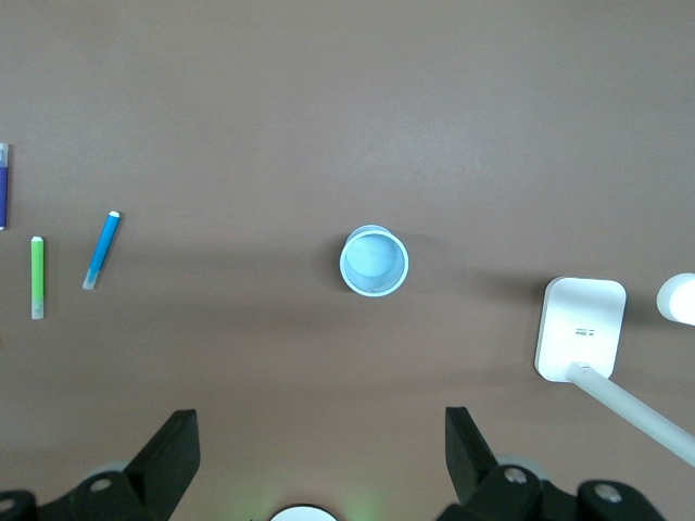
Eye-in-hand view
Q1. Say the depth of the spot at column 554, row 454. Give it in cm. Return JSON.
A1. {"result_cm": 70.1}

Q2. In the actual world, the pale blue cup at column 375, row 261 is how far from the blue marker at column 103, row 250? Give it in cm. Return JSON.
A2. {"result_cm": 42.0}

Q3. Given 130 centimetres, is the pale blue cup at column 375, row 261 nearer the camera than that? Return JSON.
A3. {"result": true}

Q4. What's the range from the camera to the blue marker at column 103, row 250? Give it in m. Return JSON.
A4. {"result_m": 0.646}

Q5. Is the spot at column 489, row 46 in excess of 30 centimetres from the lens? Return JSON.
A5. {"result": true}

